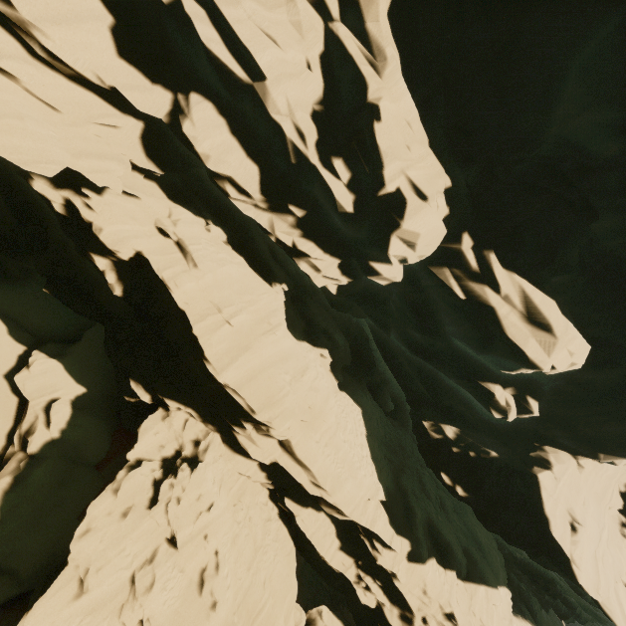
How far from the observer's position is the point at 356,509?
14086 mm

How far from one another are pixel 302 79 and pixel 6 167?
9.85m

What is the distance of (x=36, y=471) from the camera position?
11.5 meters

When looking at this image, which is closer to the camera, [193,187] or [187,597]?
[187,597]

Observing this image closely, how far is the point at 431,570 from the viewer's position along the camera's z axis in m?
15.7

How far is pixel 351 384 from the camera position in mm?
21175

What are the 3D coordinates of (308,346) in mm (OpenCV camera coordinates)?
(-258, 1745, 16355)

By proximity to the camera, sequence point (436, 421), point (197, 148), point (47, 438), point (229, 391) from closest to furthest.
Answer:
point (197, 148), point (229, 391), point (47, 438), point (436, 421)

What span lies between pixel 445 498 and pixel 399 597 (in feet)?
25.6

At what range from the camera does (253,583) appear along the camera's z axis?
11.4 metres

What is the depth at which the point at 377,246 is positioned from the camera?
39.2 ft

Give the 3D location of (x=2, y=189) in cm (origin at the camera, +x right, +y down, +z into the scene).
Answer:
(-1131, -449, 1156)

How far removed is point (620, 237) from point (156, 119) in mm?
18091

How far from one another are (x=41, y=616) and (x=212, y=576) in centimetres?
435

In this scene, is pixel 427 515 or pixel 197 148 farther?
pixel 427 515

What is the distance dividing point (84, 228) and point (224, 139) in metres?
5.41

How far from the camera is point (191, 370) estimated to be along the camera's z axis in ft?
42.3

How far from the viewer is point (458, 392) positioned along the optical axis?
63.4ft

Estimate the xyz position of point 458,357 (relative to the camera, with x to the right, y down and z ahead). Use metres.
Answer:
(7.38, 2.28, 16.20)

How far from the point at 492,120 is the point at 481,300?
751 centimetres

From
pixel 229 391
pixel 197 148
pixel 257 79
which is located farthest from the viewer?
pixel 229 391

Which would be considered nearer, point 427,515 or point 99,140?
point 99,140

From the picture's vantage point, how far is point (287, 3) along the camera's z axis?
27.8ft
